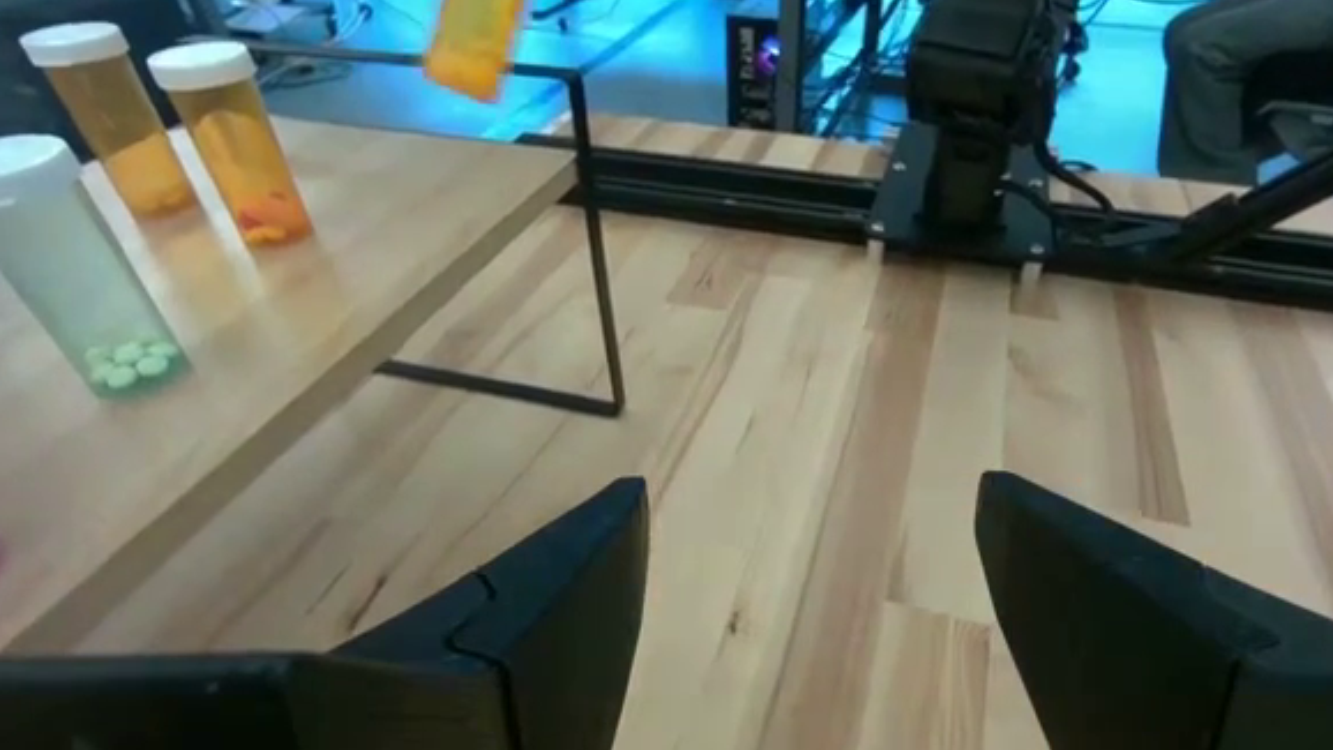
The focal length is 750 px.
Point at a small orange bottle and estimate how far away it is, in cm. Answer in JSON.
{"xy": [467, 58], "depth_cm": 22.6}
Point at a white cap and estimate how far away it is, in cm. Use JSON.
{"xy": [194, 68], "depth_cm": 21.9}
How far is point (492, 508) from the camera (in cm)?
35.6
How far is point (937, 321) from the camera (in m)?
0.47
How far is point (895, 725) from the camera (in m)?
0.28
